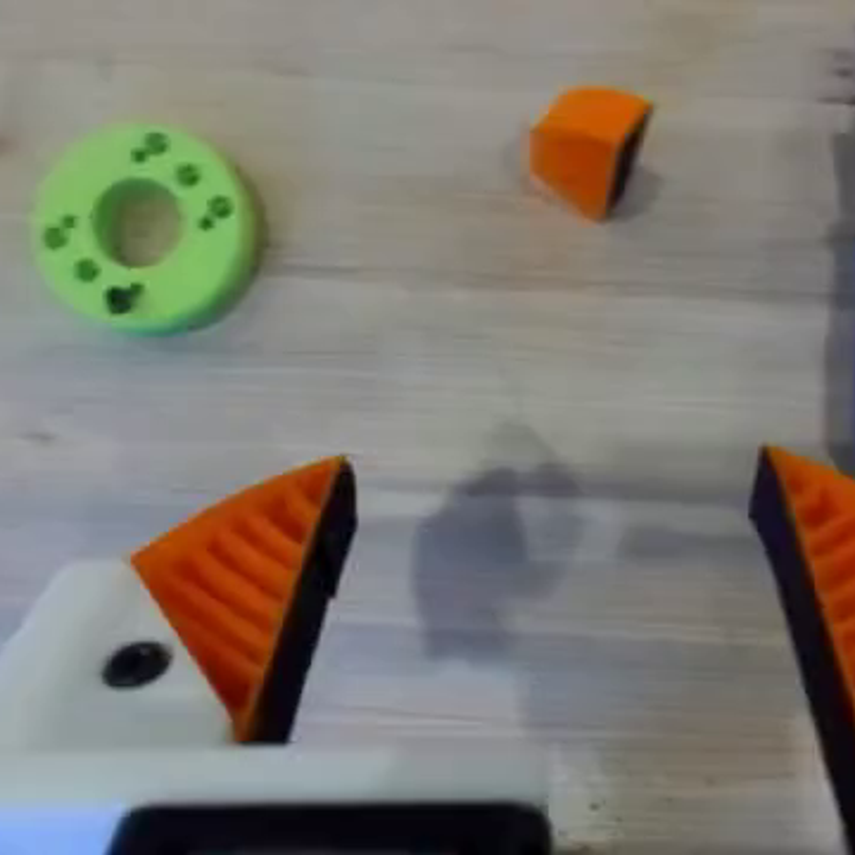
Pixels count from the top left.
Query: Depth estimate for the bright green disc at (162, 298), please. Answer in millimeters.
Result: 356 mm
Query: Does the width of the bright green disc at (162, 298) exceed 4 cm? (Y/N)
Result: Y
